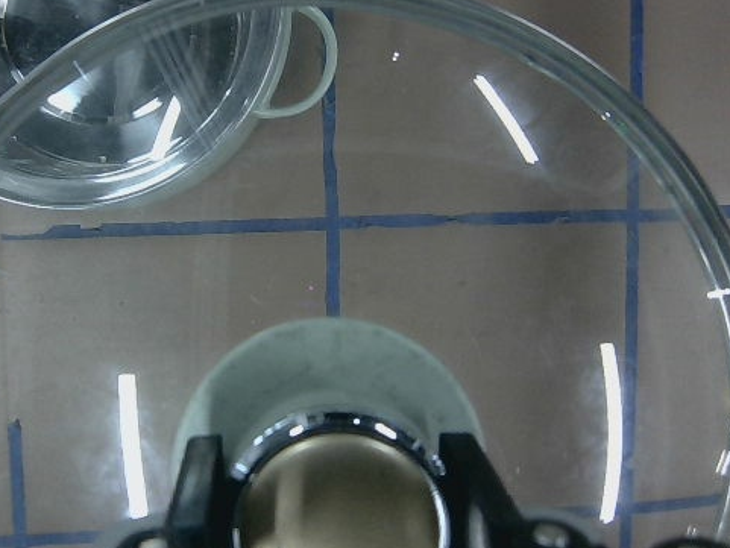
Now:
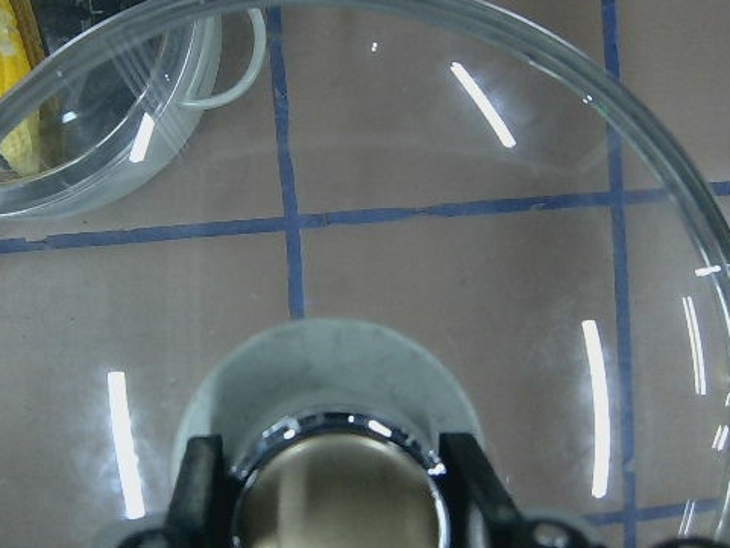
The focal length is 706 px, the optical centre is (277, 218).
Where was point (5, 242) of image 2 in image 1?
[61, 227]
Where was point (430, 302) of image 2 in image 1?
[456, 304]
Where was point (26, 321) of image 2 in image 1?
[77, 303]
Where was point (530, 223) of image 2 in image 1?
[552, 235]
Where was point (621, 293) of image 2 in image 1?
[631, 304]
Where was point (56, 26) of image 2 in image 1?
hidden
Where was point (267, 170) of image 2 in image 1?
[312, 173]
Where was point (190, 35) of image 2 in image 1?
[266, 50]
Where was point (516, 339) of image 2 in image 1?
[533, 341]
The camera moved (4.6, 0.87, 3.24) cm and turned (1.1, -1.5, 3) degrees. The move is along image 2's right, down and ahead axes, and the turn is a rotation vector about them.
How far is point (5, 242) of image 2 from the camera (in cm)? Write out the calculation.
In image 1: (61, 227)
Lens distortion: small
Without the rotation = (61, 227) rotated by (-1.1, 1.5, -3) degrees = (82, 251)
Parallax in x = 82 − 5 = 77 px
Pixels from centre = 82 − 277 = -195 px
Depth = (focal length × move right − pixels from centre × move ahead) ÷ parallax = (706 × 4.6 − (-195) × 3.24) ÷ 77 = (3247.6 − (-631.8)) ÷ 77 = 3879.4 ÷ 77 = 50.4 cm
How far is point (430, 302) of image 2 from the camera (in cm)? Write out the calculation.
In image 1: (456, 304)
Lens distortion: small
Without the rotation = (456, 304) rotated by (-1.1, 1.5, -3) degrees = (481, 308)
Parallax in x = 481 − 430 = 51 px
Pixels from centre = 481 − 277 = 204 px
Depth = (focal length × move right − pixels from centre × move ahead) ÷ parallax = (706 × 4.6 − 204 × 3.24) ÷ 51 = (3247.6 − 660.96) ÷ 51 = 2586.64 ÷ 51 = 50.7 cm
